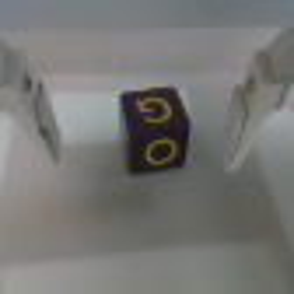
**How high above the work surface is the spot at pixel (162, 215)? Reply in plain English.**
The spot at pixel (162, 215) is 0.0 inches above the work surface.

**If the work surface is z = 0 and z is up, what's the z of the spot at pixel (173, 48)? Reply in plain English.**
Relative to the work surface, the height of the spot at pixel (173, 48) is 0.7 inches.

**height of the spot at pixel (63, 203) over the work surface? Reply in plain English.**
Measured up from the work surface, the spot at pixel (63, 203) is at 0.0 inches.

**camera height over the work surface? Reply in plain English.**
The camera is 7.1 inches above the work surface.

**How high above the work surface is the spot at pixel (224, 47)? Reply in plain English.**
The spot at pixel (224, 47) is 0.8 inches above the work surface.

